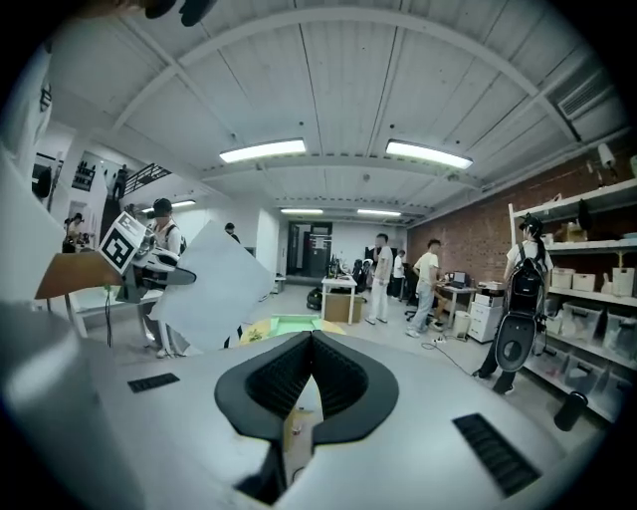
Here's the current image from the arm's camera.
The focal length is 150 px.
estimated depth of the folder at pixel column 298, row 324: 3.1 ft
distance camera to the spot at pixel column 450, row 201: 9.3 ft
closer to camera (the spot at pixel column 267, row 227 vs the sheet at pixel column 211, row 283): The sheet at pixel column 211, row 283
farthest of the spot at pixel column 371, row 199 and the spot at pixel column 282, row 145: The spot at pixel column 371, row 199
